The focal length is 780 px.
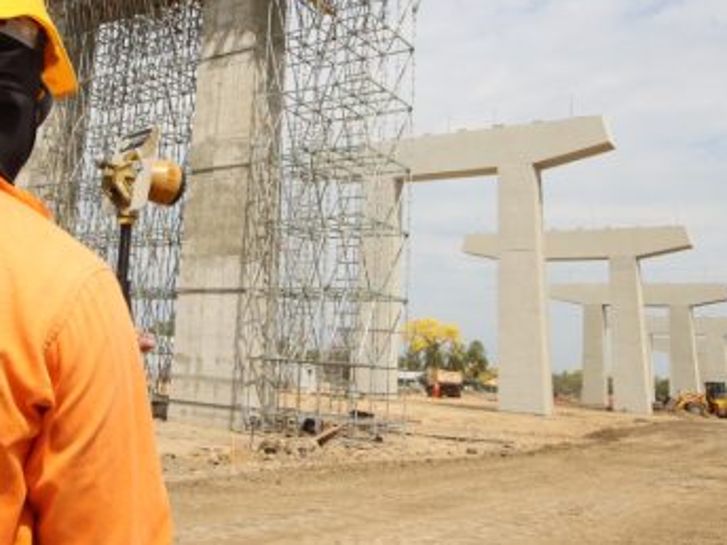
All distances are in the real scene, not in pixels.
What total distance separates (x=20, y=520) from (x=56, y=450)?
0.43ft

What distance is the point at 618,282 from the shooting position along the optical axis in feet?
140

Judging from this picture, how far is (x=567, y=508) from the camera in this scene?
10.8m

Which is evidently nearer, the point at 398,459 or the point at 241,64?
the point at 398,459

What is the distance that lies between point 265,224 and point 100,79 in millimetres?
10694

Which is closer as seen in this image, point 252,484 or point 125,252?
point 125,252

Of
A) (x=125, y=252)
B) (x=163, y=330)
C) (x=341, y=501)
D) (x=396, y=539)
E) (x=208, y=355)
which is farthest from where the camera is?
(x=163, y=330)

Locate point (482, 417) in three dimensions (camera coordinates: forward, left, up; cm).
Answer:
(3129, -424, -530)

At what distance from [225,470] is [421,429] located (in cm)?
1226

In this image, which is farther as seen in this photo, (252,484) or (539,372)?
(539,372)

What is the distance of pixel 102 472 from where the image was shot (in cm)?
120

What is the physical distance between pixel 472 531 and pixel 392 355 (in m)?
14.3

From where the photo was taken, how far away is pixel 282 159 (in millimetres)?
19275

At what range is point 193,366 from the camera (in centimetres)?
1909

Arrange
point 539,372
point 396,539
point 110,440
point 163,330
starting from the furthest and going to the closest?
point 539,372 → point 163,330 → point 396,539 → point 110,440

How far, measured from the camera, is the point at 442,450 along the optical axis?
61.3 ft

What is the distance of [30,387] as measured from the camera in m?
1.11

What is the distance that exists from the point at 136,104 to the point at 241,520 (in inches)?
767

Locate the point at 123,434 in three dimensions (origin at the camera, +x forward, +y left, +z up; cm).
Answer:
(122, 38, -26)

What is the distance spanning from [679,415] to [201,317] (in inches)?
1467

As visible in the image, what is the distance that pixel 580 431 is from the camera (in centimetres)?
2758

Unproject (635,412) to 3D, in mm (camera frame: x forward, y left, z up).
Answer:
(43285, -13230, -6804)

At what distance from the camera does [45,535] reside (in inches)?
47.1
